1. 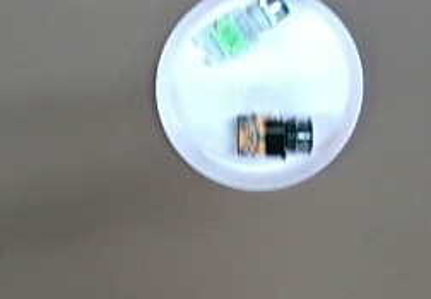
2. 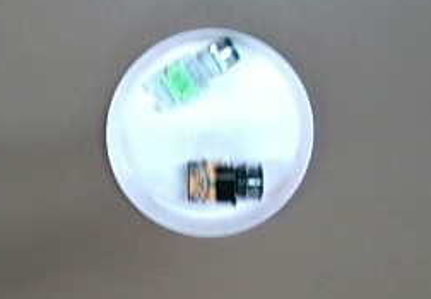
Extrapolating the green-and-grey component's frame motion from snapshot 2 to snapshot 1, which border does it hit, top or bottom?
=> top
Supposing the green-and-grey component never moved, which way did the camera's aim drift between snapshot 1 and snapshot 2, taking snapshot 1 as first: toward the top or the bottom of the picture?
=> the top
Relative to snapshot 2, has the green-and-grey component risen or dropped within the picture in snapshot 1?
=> risen
